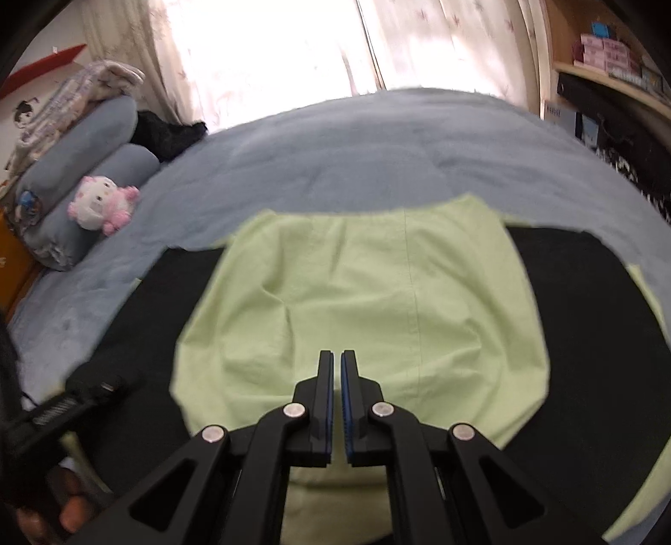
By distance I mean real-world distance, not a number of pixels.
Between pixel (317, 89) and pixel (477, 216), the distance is 114.1 cm.
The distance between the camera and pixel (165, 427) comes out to 13.2 cm.
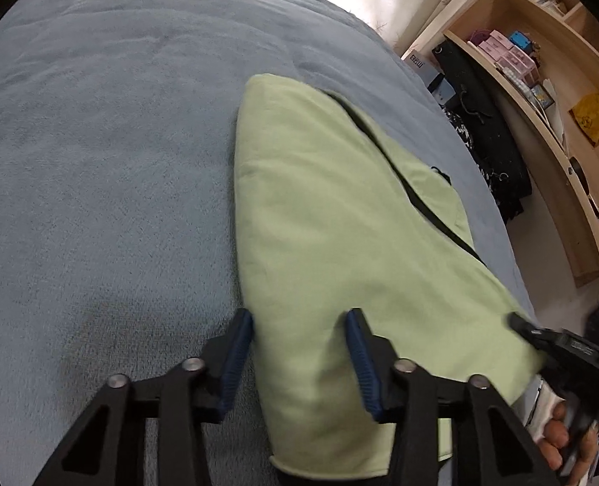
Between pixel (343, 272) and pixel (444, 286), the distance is 11.3 cm.
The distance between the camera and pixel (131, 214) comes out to 13.4 cm.
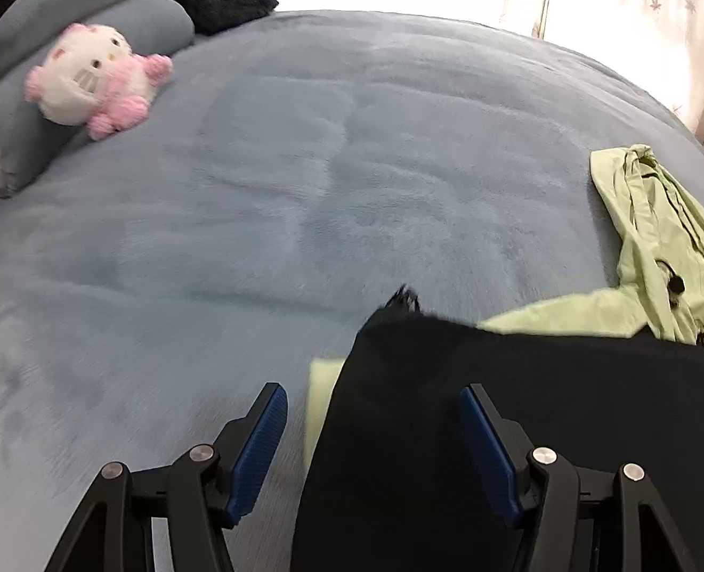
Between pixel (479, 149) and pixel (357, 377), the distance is 26.4 cm.
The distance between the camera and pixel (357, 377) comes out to 15.1 cm.
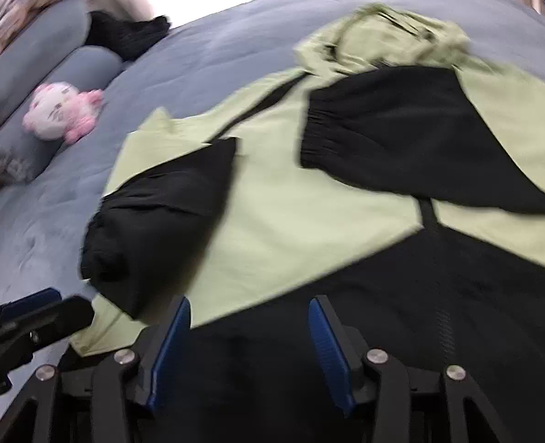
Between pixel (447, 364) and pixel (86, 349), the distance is 26.7 cm.
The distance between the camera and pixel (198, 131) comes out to 34.7 cm.
